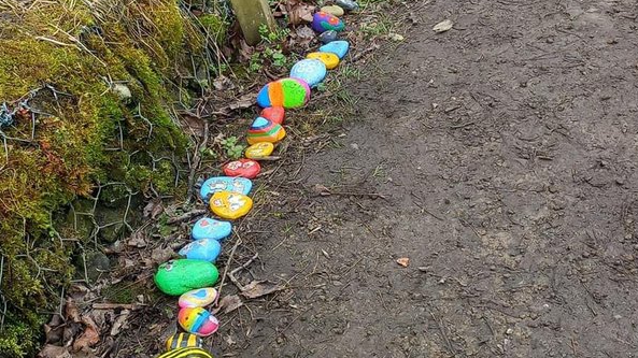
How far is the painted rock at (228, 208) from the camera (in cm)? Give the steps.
Opposite edges: (208, 206), (253, 206)
Real span: about 18.4 cm
Span in the image = 253 - 208 = 45 px
Focal length: about 750 px
Distance from the camera = focal length * real span / span in the image = 750 * 18.4 / 45 = 306.7 cm
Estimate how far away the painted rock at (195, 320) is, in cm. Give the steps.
Opposite edges: (177, 322), (219, 322)
Real span: about 14.8 cm
Span in the image = 219 - 177 = 42 px
Distance from the camera = focal length * real span / span in the image = 750 * 14.8 / 42 = 264.3 cm
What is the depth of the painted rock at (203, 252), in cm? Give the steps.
Opposite edges: (180, 249), (220, 254)
Real span: about 15.7 cm
Span in the image = sqrt((220 - 180)^2 + (254 - 249)^2) = 40 px
Distance from the camera = focal length * real span / span in the image = 750 * 15.7 / 40 = 294.4 cm
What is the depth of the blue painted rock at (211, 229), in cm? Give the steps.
Opposite edges: (190, 228), (233, 230)
Real span: about 16.9 cm
Span in the image = sqrt((233 - 190)^2 + (230 - 228)^2) = 43 px
Distance from the camera = focal length * real span / span in the image = 750 * 16.9 / 43 = 294.8 cm
